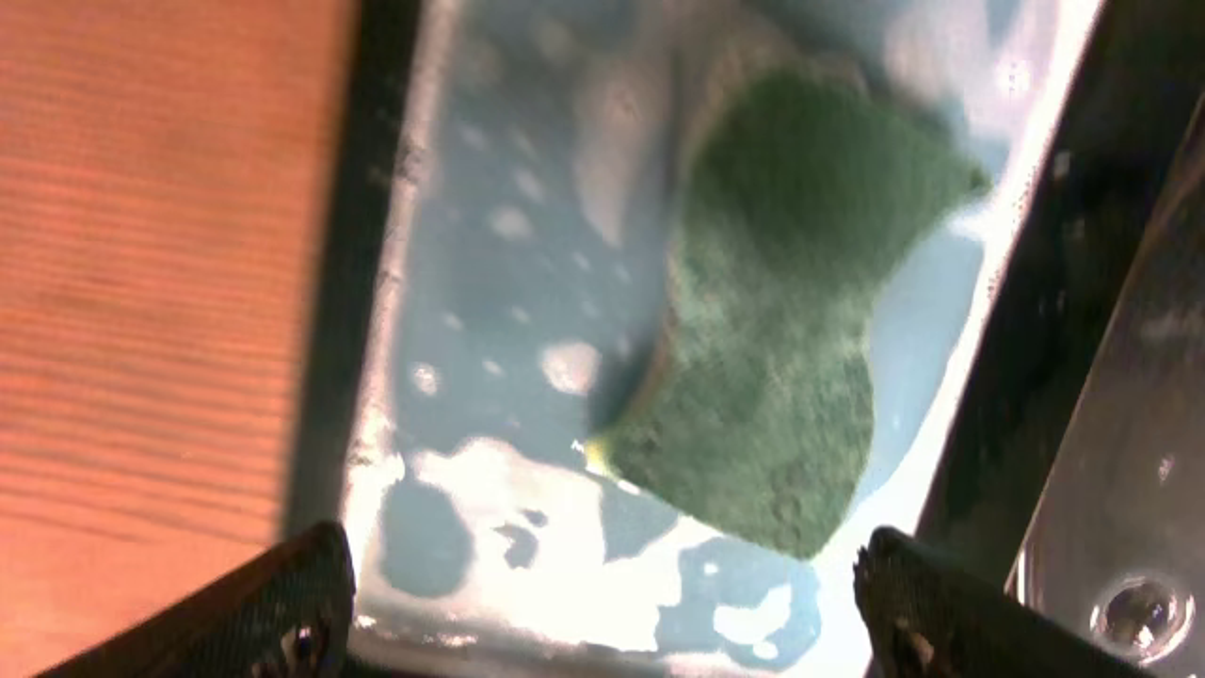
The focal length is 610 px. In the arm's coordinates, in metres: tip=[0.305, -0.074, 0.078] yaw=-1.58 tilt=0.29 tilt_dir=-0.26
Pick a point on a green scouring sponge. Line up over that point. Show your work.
Green scouring sponge: pixel (821, 185)
Spot straight below the gripper: (583, 404)
Error right in the picture ≈ 0.055 m
Error up in the picture ≈ 0.061 m
Picture right, in the arm's axes = (cos(yaw), sin(yaw)) = (cos(-1.58), sin(-1.58)) = (-0.009, -1.000)
Picture up, in the arm's axes = (-sin(yaw), cos(yaw)) = (1.000, -0.009)
Move = error right × picture right + error up × picture up = 0.055 × (-0.009, -1.000) + 0.061 × (1.000, -0.009) = (0.061, -0.056) m
Target = tip + move = (0.305, -0.074) + (0.061, -0.056) = (0.366, -0.130) m
Length of the move = √(0.061² + (-0.056)²) = 0.083 m
Lined up to begin with (within 0.02 m)? 0.083 ≥ 0.02, so no
